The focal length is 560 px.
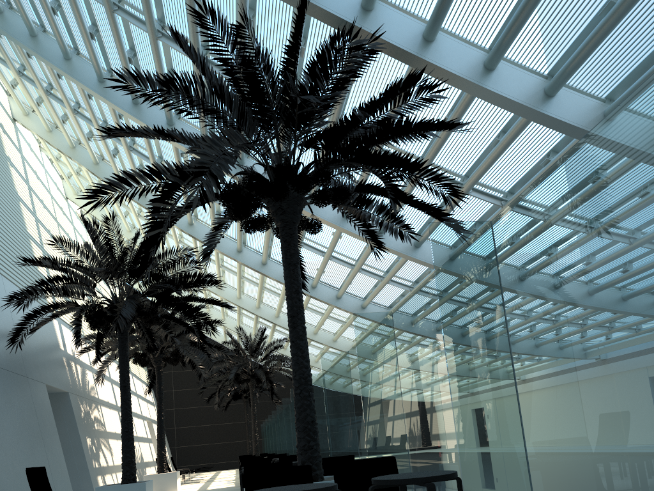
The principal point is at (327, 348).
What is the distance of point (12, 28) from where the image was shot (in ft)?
43.6

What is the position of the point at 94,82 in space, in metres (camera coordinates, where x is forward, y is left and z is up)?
(13.37, 5.57, 6.41)

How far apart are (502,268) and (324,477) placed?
430 centimetres

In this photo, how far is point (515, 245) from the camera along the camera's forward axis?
13.0 ft

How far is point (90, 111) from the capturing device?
15395 mm

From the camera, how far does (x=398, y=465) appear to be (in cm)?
671

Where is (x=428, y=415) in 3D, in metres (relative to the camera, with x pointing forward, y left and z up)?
(5.98, -1.09, -0.71)

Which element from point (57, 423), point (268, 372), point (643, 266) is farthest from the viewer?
point (268, 372)

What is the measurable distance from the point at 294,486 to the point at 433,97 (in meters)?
5.48

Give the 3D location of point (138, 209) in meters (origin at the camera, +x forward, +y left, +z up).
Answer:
(22.37, 7.56, 5.61)

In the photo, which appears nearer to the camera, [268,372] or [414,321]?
[414,321]

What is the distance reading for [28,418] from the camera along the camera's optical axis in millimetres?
12026

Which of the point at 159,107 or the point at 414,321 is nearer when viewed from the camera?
the point at 414,321

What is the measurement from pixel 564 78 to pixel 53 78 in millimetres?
13242

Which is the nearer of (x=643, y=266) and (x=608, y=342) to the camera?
(x=643, y=266)

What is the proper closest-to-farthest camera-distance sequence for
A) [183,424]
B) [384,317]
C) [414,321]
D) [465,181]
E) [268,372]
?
1. [414,321]
2. [384,317]
3. [465,181]
4. [268,372]
5. [183,424]

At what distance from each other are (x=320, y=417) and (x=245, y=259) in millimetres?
8906

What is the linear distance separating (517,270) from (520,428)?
1.14 m

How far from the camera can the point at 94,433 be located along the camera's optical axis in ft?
57.3

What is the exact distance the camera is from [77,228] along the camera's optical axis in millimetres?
25545

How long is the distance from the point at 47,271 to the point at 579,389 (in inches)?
699

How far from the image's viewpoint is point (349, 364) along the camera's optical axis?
9770 millimetres

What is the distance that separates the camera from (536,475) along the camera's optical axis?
388cm
